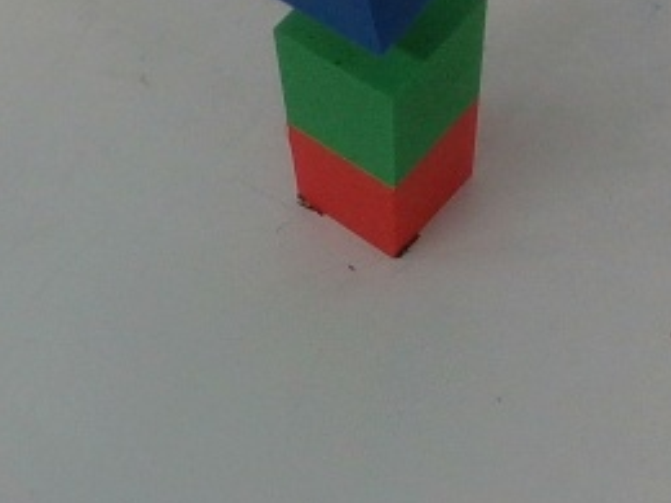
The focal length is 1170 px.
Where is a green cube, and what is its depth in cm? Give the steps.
Pixel: (375, 104)
Opposite edges: (286, 111), (478, 70)
Apparent span = √((478 - 286)² + (111 - 70)²) = 196 px
Actual span ≈ 6.8 cm
Distance from the camera = focal length · actual span / apparent span = 1170 · 6.8 / 196 = 40.6 cm
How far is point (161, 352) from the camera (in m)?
0.457
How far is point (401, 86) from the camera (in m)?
0.369
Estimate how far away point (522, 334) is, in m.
0.437
